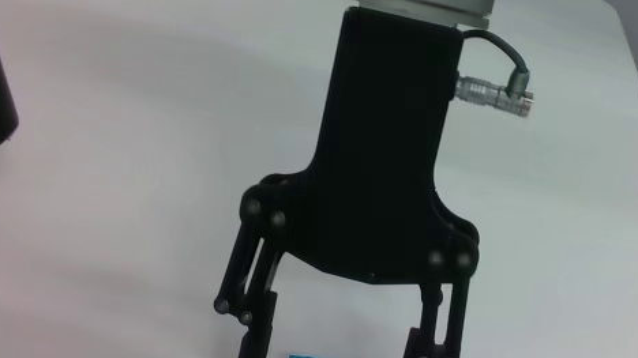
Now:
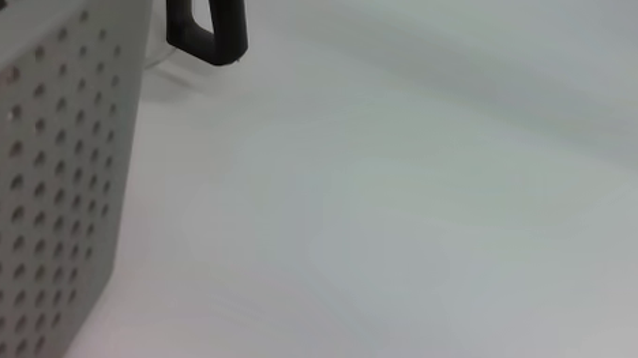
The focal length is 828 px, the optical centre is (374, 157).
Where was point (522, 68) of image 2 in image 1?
hidden
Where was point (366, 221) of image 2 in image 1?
[173, 306]
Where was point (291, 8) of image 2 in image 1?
[81, 55]
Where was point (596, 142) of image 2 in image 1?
hidden
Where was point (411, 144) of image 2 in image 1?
[224, 202]
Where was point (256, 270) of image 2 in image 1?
out of view
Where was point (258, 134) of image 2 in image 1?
[43, 219]
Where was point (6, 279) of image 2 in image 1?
out of view
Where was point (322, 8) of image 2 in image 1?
[118, 50]
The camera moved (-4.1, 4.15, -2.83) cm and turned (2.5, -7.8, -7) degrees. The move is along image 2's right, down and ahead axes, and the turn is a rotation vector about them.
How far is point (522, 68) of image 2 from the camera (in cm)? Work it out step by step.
In image 1: hidden, so can't triangulate
Depth ≈ 53.8 cm
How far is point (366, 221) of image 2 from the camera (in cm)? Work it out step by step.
In image 1: (173, 306)
Lens distortion: small
Corrected for the turn = (173, 306) rotated by (-2.5, 7.8, 7) degrees = (269, 321)
Shift in y = 321 - 221 = 100 px
Pixels from centre = 321 - 157 = 164 px
Depth = (focal length · move down - pixels from centre · move ahead) / shift = (828 · 4.15 - 164 · (-2.83)) / 100 = (3436.2 - (-464.12)) / 100 = 3900.32 / 100 = 39.0 cm
